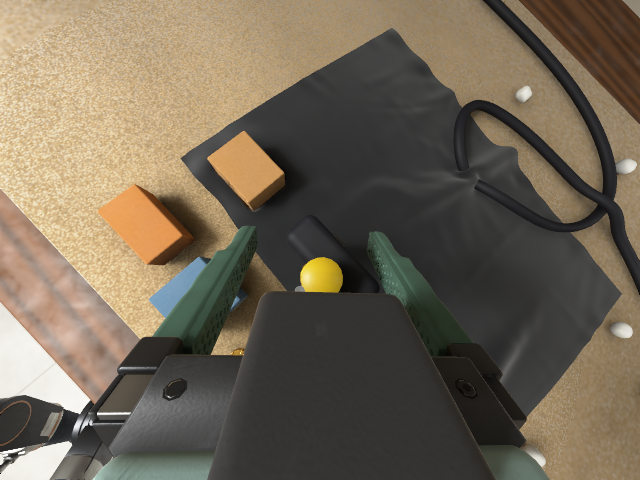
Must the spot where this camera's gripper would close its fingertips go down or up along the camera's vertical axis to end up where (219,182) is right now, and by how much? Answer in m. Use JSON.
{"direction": "up", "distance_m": 0.091}

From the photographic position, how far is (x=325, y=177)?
40.2 centimetres

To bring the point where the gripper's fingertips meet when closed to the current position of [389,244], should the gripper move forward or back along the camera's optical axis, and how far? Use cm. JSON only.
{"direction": "back", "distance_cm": 1.9}

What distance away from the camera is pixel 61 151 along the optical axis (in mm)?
352

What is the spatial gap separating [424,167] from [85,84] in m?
0.590

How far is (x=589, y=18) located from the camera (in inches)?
22.01

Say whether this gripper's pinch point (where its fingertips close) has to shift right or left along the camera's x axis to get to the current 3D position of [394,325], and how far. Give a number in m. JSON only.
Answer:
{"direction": "right", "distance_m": 0.019}

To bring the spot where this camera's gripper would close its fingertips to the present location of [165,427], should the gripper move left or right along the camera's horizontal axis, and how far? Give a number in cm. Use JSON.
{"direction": "left", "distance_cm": 2.5}

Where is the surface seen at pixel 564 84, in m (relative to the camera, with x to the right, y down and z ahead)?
(0.532, -0.338, 0.499)

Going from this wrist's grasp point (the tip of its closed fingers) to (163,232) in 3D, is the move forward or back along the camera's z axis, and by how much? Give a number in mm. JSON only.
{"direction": "forward", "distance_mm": 144}

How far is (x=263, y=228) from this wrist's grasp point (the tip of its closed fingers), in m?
0.217

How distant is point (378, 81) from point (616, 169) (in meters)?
0.542

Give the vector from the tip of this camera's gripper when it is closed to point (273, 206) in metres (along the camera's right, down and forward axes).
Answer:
(-0.072, -0.055, 0.210)

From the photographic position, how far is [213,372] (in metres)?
0.055

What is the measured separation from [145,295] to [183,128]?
273 millimetres

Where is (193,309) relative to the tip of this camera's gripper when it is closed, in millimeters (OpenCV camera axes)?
(-42, 26, -83)

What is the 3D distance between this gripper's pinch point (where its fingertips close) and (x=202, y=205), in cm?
27.7

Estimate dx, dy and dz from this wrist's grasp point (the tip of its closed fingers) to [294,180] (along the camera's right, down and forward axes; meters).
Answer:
(-0.038, -0.099, 0.216)

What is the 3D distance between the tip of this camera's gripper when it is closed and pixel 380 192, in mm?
274

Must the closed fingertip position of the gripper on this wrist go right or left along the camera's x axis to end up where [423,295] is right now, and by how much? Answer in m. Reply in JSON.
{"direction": "right", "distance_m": 0.051}
